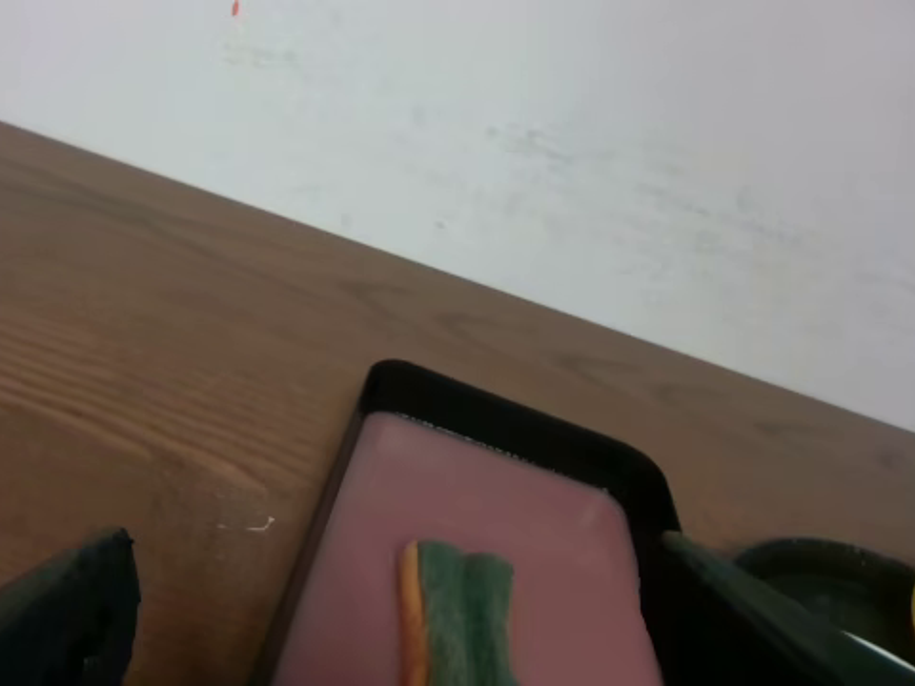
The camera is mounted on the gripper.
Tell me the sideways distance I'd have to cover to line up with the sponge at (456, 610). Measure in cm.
Right: 2.8 cm

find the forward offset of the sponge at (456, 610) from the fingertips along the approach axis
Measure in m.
Roughly 0.117 m

